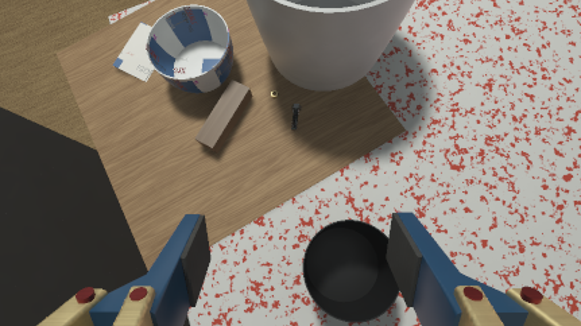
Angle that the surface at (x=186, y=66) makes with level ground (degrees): 0
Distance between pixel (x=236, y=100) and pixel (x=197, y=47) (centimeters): 12.3
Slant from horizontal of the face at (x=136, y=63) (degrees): 11
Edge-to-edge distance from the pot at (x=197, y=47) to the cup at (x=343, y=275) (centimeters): 23.9
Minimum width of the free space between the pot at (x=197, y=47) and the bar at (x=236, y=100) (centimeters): 1.1
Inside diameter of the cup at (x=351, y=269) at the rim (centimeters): 9.1
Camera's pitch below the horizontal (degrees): 75
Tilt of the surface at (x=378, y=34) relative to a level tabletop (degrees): 84
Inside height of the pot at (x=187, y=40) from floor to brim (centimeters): 5.9
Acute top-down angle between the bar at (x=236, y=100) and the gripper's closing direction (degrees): 60
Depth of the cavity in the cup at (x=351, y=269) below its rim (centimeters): 8.6
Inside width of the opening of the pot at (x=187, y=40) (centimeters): 11.0
